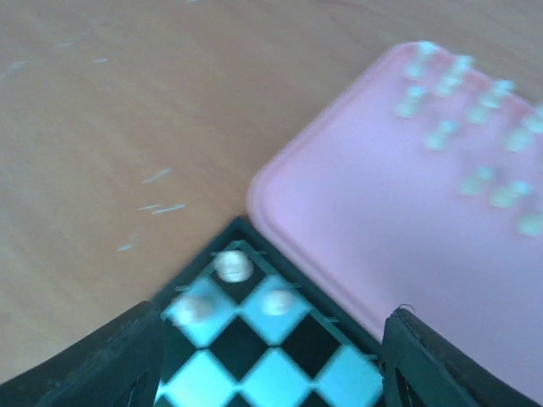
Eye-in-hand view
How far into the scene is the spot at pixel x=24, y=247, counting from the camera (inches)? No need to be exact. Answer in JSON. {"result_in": 10}
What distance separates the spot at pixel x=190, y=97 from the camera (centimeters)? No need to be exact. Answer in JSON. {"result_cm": 30}
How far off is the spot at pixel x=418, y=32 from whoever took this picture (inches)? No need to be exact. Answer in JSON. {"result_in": 13}
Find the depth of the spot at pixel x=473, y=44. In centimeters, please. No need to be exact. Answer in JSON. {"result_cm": 31}
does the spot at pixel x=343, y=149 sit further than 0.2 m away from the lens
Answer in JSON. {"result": true}
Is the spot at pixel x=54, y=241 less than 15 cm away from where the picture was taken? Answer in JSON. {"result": false}
